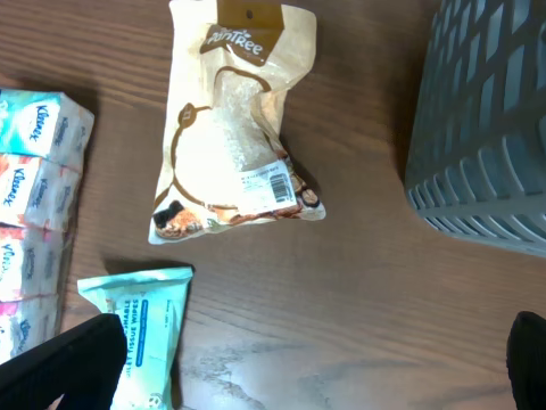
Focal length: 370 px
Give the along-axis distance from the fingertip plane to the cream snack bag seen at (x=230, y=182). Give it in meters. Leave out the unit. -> 0.221
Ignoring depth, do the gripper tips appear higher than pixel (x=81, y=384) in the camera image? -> yes
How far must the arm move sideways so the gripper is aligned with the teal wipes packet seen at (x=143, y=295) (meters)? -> left by 0.124
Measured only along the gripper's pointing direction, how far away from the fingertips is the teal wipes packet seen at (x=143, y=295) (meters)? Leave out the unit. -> 0.162
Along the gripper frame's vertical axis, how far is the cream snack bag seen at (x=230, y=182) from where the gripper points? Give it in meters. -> down by 0.050
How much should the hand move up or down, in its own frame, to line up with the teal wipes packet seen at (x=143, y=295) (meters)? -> down by 0.123
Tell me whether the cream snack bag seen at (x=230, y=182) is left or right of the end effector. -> left
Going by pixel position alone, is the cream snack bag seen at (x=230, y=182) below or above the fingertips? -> above
